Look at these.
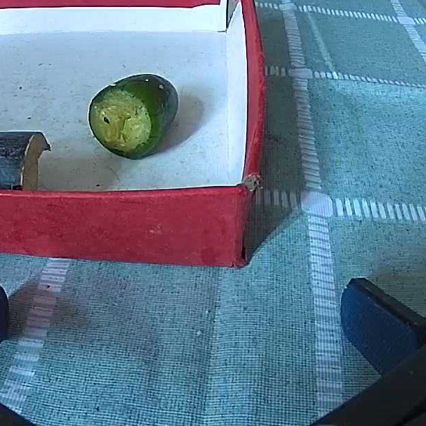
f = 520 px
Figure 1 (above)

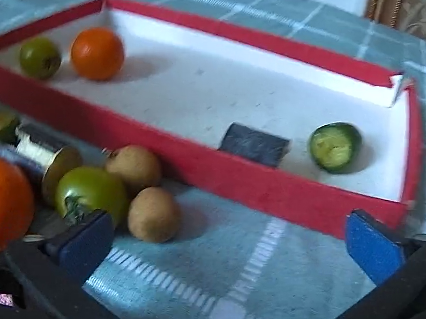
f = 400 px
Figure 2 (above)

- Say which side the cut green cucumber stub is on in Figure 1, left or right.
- left
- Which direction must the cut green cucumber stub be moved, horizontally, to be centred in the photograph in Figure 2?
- left
